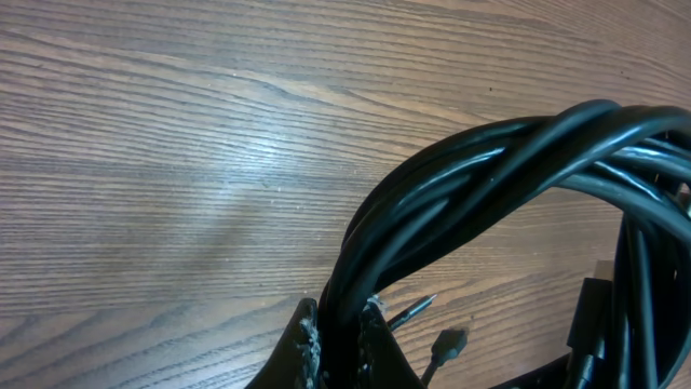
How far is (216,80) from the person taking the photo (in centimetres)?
24.4

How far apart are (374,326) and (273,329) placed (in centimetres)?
20.2

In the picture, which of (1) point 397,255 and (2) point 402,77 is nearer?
(1) point 397,255

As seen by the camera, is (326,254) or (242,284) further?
(326,254)

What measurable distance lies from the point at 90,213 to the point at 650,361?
0.27 meters

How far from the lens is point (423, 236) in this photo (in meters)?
0.08

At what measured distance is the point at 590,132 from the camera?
75mm

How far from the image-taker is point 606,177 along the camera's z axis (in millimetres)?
79

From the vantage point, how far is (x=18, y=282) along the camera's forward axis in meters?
0.20

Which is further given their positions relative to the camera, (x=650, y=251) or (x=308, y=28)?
(x=308, y=28)

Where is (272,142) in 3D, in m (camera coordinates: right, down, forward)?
(-0.055, -0.039, 0.260)

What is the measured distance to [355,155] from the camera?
0.947 feet

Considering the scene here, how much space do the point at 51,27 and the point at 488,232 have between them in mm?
373

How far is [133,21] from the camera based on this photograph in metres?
0.22

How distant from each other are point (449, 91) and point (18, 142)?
1.058 feet

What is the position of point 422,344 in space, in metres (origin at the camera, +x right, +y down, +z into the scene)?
(0.068, 0.133, 0.311)

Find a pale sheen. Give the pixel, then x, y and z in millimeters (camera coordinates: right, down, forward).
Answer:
[249, 185], at (-69, -7, 252)

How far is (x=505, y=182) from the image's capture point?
7.5cm
